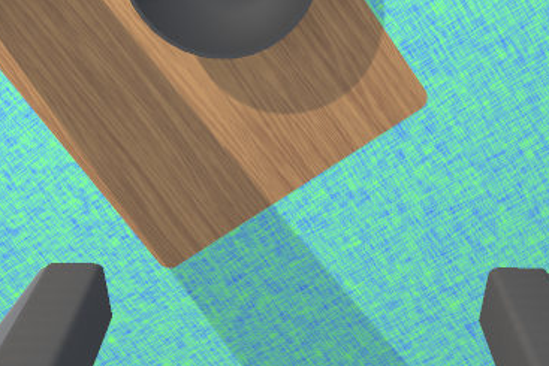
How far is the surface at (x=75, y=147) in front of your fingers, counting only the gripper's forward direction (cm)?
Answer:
31.0 cm.
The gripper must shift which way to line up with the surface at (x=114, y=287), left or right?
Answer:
Left.
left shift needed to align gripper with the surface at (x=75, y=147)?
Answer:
Yes.
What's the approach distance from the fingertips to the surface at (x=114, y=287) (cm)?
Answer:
28.3 cm.
